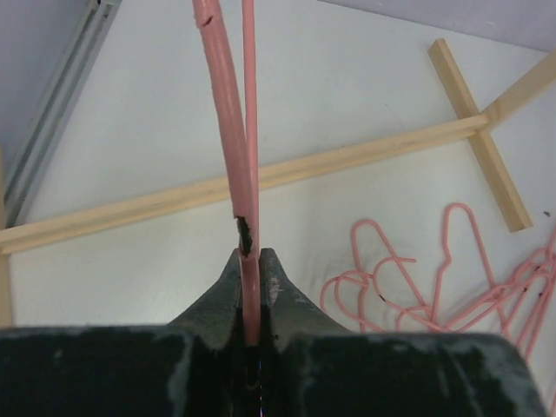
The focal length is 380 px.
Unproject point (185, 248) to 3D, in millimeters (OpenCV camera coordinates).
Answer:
(-107, 45, 427)

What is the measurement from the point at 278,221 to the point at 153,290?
0.162 m

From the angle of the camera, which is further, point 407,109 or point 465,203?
point 407,109

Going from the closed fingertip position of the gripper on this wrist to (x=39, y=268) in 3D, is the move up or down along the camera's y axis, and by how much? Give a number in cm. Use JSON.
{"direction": "down", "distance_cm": 4.8}

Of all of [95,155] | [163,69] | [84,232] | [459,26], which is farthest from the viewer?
[459,26]

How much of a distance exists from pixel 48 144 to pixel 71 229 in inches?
5.37

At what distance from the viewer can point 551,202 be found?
1.579 feet

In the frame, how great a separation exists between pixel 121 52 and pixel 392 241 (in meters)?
0.430

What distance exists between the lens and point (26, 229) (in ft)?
1.233

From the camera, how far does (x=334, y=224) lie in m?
0.450

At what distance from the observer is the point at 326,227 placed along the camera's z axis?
1.471 ft

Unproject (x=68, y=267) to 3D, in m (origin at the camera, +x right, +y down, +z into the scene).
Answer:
(-0.236, 0.066, 0.409)

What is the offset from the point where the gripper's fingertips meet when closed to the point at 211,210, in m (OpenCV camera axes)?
(-0.070, -0.017, 0.293)

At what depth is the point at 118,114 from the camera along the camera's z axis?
1.538 feet

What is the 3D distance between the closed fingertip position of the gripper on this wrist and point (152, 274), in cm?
30.2

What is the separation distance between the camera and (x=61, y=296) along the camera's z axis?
1.311ft

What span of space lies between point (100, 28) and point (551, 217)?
654 millimetres

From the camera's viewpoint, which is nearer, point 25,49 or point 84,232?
point 84,232

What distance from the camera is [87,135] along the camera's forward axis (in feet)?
1.500

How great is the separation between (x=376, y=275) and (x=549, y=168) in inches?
10.78

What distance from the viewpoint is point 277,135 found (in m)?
0.477

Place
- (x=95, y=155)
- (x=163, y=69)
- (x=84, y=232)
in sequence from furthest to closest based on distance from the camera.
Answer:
(x=163, y=69)
(x=95, y=155)
(x=84, y=232)

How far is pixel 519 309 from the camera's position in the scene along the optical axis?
0.438 meters

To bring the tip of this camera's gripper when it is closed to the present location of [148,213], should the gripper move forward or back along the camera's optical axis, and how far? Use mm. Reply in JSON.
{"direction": "forward", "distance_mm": 272}

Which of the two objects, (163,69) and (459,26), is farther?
(459,26)

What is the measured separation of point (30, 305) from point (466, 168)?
53.9 cm

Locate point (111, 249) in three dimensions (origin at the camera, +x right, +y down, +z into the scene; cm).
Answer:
(-19.0, 4.7, 41.9)
